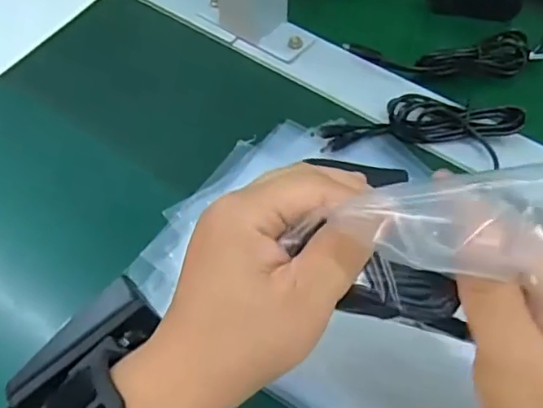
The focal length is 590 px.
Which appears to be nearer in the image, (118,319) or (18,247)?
(118,319)

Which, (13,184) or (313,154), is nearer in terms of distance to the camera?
(313,154)

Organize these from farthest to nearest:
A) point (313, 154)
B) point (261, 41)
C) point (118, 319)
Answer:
1. point (261, 41)
2. point (313, 154)
3. point (118, 319)

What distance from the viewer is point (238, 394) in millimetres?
215

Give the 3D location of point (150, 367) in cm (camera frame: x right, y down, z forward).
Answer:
(-4.5, 6.1, 21.8)

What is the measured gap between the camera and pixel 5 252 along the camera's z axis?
1.650 ft

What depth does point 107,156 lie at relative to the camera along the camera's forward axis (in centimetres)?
54.9

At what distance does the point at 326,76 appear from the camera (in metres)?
0.463

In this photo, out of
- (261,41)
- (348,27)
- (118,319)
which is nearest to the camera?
(118,319)

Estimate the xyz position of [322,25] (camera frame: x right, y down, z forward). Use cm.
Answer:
(4.9, -17.1, 57.6)

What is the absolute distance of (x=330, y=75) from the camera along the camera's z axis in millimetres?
463

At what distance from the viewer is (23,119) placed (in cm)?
49.1

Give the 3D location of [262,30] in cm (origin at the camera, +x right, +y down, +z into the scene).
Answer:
(-0.7, -13.8, 47.7)

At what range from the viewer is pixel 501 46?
0.476 metres

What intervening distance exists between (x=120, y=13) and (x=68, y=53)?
0.061m

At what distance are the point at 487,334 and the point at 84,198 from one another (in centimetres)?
42.1

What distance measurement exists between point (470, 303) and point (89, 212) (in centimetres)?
41.4

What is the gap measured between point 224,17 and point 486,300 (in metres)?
0.349

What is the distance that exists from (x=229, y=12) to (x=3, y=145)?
0.212 m

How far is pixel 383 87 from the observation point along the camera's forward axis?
0.452 m

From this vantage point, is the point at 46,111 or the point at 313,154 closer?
the point at 313,154

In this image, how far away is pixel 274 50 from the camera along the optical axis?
476 millimetres

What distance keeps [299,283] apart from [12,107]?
1.204 feet
